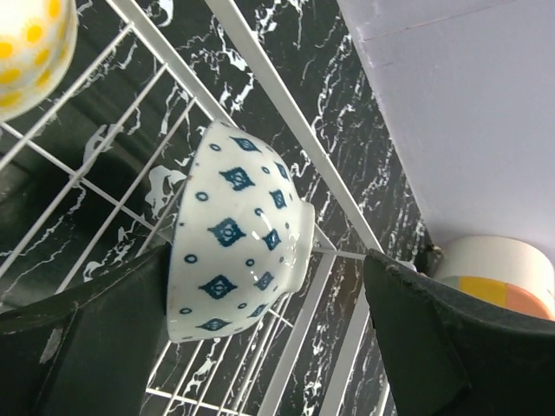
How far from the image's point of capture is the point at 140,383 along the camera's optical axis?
0.371 feet

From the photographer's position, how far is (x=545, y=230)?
0.675 m

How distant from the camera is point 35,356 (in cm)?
6.4

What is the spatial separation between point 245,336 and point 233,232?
0.249 metres

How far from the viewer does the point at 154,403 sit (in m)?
0.262

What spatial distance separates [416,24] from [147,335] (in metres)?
0.495

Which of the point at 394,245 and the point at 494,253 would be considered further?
the point at 494,253

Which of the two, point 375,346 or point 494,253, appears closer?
point 375,346

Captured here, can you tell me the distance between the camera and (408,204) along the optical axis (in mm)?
704

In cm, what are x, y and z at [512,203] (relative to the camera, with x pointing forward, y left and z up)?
(64.8, -46.6, 1.4)

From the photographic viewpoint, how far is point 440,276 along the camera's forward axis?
737mm

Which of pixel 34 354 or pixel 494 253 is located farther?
pixel 494 253

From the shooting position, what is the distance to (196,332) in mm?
135

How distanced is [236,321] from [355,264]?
0.417 metres

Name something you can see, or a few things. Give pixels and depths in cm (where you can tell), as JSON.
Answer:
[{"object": "cream-yellow bowl", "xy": [30, 48], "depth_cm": 11.9}, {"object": "rack wires", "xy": [286, 96]}]

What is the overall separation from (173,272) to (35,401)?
0.180 feet

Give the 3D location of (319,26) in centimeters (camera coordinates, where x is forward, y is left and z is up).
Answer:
(40.8, -5.8, 22.3)

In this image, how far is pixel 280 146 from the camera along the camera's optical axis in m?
0.364
